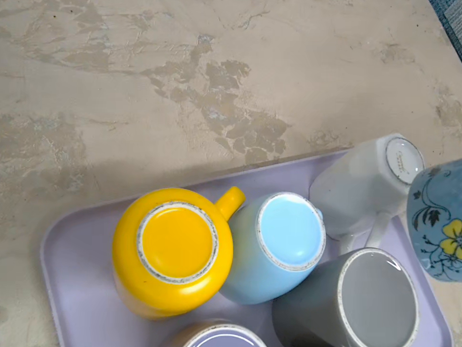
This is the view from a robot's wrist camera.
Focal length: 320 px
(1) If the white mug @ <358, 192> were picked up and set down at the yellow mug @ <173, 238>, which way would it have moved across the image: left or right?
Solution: left
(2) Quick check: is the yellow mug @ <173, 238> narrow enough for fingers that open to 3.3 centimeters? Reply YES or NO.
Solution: NO
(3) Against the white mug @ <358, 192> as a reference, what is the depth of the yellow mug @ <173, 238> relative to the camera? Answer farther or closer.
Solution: closer
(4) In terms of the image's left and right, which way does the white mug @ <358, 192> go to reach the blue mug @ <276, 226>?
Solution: left
